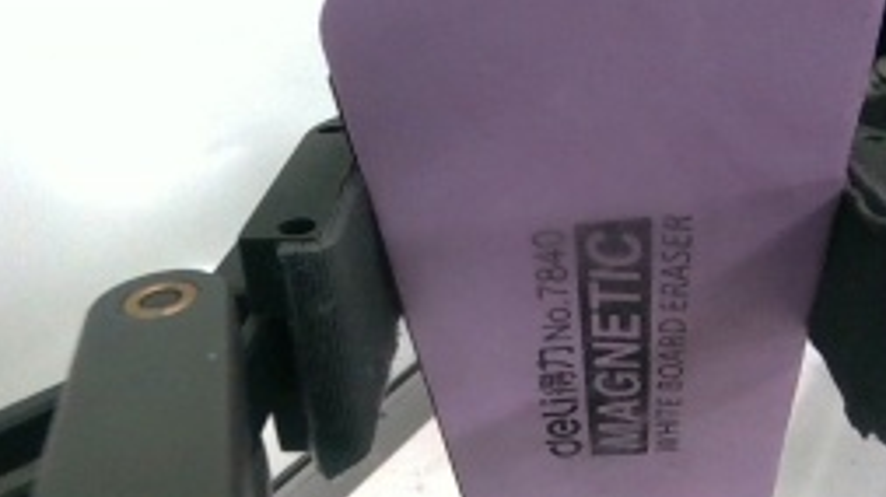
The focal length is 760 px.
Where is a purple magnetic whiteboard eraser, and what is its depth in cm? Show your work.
Location: (600, 197)
Edges: (374, 219), (844, 163)
Size in the image = sqrt((844 - 374)**2 + (219 - 163)**2) = 473 px
Real size ~ 5.5 cm
Distance = focal length * real size / size in the image = 760 * 5.5 / 473 = 8.8 cm
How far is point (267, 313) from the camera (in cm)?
8.1
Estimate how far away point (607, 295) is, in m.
0.10
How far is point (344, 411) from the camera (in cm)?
8.3
